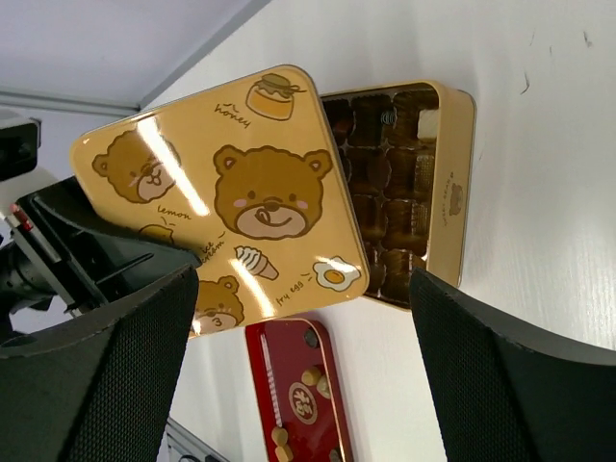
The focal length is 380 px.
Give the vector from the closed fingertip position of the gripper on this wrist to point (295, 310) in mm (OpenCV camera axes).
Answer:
(-9, 46, 155)

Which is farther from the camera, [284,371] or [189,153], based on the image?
[284,371]

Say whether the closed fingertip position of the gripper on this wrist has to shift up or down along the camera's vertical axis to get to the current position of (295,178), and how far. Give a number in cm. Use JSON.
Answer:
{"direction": "up", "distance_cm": 5.5}

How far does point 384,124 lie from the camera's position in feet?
1.090

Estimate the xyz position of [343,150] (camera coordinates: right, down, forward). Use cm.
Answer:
(3.2, -7.6, 35.6)

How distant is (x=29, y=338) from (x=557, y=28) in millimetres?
336

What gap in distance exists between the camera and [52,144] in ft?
2.529

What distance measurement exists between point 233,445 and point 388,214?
0.548 m

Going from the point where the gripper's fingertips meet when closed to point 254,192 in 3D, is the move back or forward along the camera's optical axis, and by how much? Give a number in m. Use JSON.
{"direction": "forward", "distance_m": 0.121}

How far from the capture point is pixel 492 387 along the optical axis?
83mm

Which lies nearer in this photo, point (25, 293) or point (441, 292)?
point (441, 292)

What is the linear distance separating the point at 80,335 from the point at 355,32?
390mm

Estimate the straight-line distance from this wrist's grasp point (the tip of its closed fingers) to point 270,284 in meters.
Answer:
0.152

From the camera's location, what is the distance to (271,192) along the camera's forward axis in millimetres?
270

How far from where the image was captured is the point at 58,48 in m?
0.585

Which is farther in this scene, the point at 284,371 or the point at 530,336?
the point at 284,371

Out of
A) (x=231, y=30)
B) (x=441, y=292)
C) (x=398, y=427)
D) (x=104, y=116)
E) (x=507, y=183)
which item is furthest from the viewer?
(x=104, y=116)

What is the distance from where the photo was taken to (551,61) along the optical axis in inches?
10.36

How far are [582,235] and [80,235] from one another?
0.359 meters

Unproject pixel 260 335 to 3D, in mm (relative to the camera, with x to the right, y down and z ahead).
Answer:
(-72, 154, 553)

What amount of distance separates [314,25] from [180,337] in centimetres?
40.3

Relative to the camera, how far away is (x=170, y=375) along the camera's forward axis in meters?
0.121

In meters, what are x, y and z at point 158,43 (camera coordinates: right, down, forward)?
(-0.245, -0.303, 0.606)

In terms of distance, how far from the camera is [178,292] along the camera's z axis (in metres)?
0.127

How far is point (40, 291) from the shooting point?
0.297 metres

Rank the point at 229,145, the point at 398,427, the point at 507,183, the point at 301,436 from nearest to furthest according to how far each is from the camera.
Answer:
the point at 229,145 → the point at 507,183 → the point at 398,427 → the point at 301,436
